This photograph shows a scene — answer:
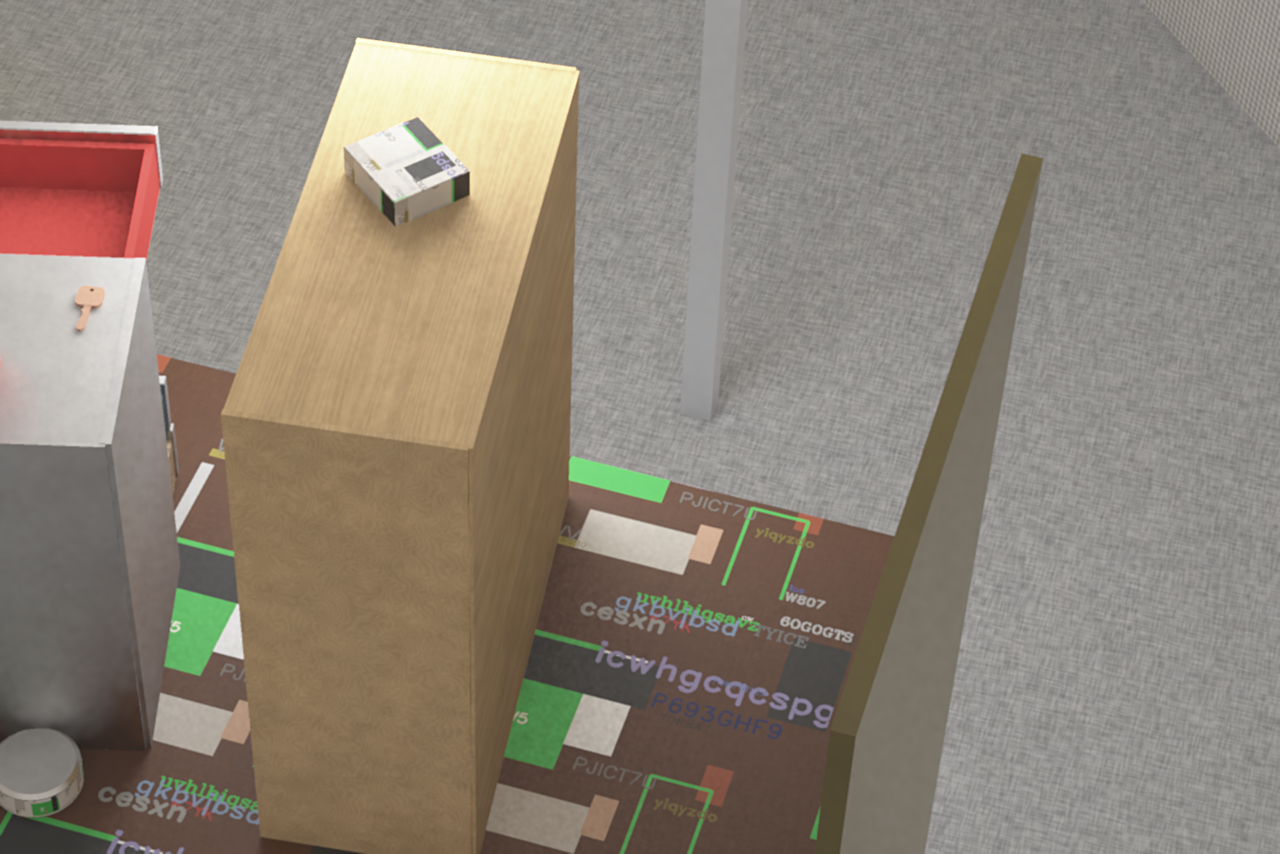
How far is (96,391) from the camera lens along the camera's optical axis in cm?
269.1

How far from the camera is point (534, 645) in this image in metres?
3.060

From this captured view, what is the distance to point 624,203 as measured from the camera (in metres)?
4.575

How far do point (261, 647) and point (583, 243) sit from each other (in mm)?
1901

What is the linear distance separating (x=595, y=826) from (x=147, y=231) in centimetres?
70.2

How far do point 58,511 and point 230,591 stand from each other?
410mm

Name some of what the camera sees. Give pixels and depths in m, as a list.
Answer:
- key (88, 301): 2.761 m
- can (39, 772): 2.890 m

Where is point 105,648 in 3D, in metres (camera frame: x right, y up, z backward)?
(-0.490, -0.203, -2.843)

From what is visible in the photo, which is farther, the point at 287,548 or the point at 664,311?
the point at 664,311

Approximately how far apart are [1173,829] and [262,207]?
5.347 ft

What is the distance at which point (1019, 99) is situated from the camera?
4767mm

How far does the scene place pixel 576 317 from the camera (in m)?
4.406

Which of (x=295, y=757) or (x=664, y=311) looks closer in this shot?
(x=295, y=757)

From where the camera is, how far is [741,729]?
299.6 cm

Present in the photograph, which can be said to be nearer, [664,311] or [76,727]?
[76,727]

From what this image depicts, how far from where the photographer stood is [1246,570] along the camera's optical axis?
4.120m

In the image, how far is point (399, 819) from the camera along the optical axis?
2.834 meters

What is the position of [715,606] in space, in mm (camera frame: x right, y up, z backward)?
(76, -180, -3102)
